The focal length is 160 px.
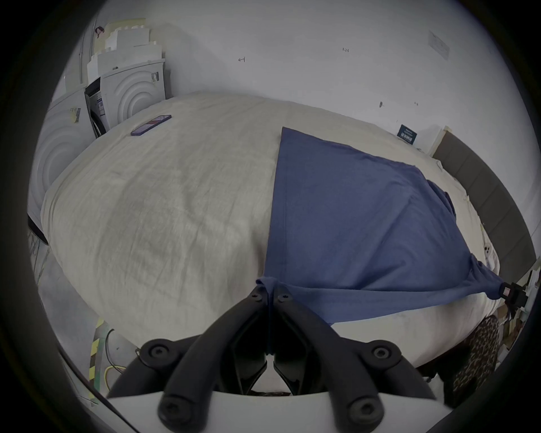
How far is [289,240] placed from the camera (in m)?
0.194

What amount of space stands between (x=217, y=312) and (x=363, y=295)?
163 mm

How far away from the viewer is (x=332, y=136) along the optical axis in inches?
18.04

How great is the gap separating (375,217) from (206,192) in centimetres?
28.1

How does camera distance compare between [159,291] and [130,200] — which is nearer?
[159,291]

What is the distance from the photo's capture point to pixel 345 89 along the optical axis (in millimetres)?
754

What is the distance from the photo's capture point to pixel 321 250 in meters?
0.189

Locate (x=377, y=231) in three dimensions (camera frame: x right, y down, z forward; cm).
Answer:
(16.7, 2.2, 21.4)

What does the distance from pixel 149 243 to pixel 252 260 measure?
14.0 centimetres

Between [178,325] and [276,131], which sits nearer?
[178,325]

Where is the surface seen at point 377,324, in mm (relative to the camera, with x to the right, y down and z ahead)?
(134, 135, 140)

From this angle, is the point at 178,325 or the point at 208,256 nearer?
the point at 178,325

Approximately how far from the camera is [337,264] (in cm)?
17.9

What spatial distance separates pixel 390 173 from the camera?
34.2 centimetres

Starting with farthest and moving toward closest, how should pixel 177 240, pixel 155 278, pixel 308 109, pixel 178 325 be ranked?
1. pixel 308 109
2. pixel 177 240
3. pixel 155 278
4. pixel 178 325

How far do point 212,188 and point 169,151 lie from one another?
18.4 centimetres

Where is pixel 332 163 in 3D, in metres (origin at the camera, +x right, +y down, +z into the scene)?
(0.131, -0.114, 0.314)

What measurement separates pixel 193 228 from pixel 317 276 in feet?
0.540

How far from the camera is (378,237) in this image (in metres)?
0.206

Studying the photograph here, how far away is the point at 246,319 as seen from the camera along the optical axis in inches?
2.68

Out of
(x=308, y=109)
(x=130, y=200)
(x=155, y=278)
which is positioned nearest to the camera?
(x=155, y=278)

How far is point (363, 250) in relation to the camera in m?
0.192

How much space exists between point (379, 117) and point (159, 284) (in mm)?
1372
